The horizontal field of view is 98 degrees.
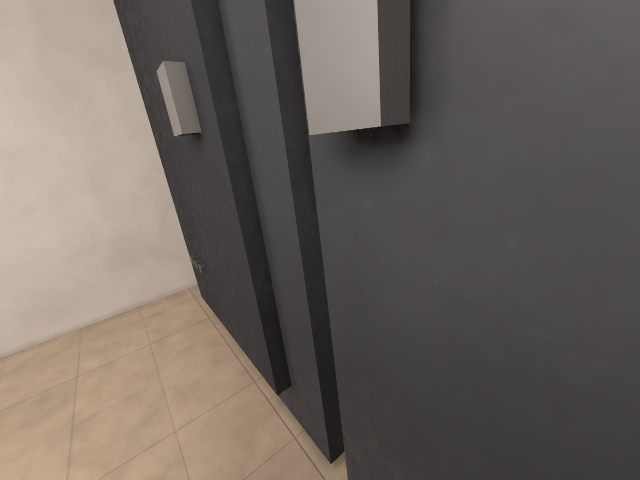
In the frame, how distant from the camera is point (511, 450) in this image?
36.6 centimetres

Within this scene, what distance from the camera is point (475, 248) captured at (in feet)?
1.06

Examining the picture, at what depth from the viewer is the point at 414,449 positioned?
536 millimetres

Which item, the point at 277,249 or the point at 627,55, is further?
the point at 277,249

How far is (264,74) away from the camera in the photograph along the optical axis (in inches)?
25.57

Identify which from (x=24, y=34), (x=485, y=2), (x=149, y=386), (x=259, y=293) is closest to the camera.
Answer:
(x=485, y=2)

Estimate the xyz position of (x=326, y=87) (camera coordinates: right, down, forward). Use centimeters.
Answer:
(0.8, -18.6, 33.9)

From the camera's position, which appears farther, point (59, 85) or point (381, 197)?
point (59, 85)

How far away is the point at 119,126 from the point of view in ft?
6.71

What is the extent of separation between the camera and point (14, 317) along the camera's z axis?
1922 millimetres

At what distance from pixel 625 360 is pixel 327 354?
30.58 inches

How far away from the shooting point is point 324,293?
0.86m

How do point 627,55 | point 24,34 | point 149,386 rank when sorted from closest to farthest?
1. point 627,55
2. point 149,386
3. point 24,34

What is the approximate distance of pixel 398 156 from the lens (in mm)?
369

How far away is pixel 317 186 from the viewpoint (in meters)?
0.53

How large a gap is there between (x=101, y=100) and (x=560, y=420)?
271.4cm

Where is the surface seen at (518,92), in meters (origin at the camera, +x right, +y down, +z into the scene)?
(0.179, -0.133, 0.250)

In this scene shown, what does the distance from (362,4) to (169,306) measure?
2562 mm

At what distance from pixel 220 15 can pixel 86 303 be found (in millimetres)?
2368

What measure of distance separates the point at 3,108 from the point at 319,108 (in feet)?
7.97

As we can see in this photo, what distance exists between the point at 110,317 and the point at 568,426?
111.16 inches

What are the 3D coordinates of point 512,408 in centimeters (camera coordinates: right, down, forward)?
(24.1, 21.1, 34.7)

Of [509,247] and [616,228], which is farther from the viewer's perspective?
[509,247]
